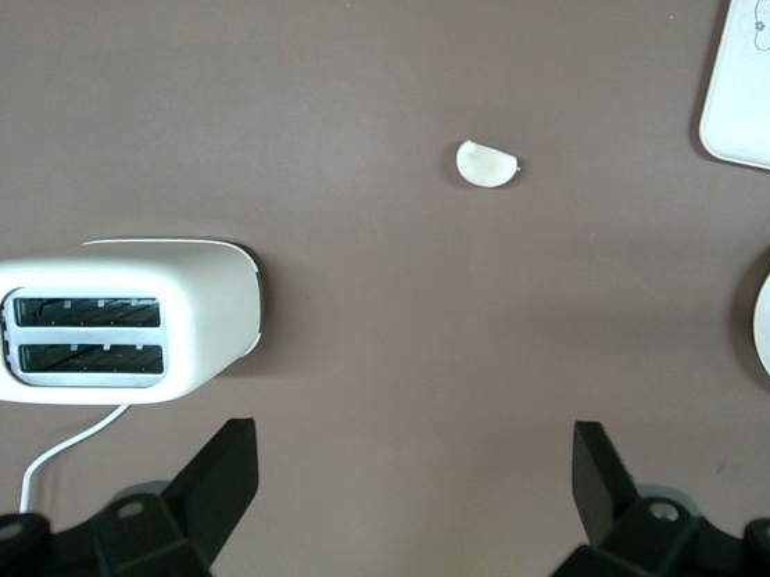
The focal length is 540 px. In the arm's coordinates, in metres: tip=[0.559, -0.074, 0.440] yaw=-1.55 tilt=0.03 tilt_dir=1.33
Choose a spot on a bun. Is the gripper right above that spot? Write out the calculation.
Bun: at (486, 165)
Going straight down, the gripper lands at: (450, 273)
Error right in the picture ≈ 0.040 m
Error up in the picture ≈ 0.116 m
Picture right, in the arm's axes = (cos(yaw), sin(yaw)) = (cos(-1.55), sin(-1.55)) = (0.021, -1.000)
Picture up, in the arm's axes = (-sin(yaw), cos(yaw)) = (1.000, 0.021)
Move = error right · picture right + error up · picture up = 0.040 · (0.021, -1.000) + 0.116 · (1.000, 0.021) = (0.117, -0.038) m
Target = tip + move = (0.559, -0.074) + (0.117, -0.038) = (0.676, -0.112) m
Distance to move = √(0.117² + (-0.038)²) = 0.123 m
Lined up (within 0.02 m)? 0.123 ≥ 0.02, so no
